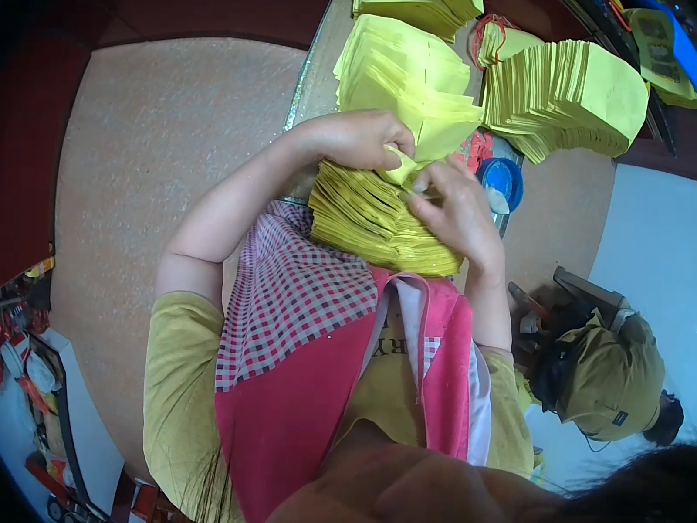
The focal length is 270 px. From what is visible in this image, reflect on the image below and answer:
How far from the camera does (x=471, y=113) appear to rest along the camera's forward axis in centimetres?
29.3

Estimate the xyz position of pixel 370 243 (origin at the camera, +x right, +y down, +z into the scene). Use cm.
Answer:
(2.6, -2.1, 31.7)

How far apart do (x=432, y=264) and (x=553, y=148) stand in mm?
372

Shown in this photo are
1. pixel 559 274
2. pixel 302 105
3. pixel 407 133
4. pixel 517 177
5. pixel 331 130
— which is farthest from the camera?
pixel 559 274

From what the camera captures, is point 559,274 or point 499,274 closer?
point 499,274

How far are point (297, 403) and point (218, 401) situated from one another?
6.4 cm

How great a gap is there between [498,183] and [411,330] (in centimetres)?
41.0

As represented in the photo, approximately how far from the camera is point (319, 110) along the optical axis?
0.366 m

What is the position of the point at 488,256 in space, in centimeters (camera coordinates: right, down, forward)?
(15.5, -0.6, 26.8)

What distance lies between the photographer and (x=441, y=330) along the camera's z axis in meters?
0.250

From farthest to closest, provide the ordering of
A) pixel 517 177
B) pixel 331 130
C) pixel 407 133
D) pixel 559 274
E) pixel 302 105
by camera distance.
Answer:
pixel 559 274, pixel 517 177, pixel 302 105, pixel 407 133, pixel 331 130

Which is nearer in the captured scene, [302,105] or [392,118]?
[392,118]

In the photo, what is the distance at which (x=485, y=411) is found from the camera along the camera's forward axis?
19.5 centimetres

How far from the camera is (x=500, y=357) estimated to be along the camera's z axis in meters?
0.298

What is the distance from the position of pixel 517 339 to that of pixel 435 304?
130.0cm

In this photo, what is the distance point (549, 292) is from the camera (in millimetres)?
1254

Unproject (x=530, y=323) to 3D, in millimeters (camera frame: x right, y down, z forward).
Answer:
(946, 327, 1131)

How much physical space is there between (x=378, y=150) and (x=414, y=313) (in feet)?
0.539

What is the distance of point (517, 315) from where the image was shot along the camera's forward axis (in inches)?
46.73

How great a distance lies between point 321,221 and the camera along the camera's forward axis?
11.90 inches

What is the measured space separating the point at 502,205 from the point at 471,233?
0.262 meters

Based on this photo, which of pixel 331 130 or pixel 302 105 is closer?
pixel 331 130

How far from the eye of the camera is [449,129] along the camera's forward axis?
0.295 meters
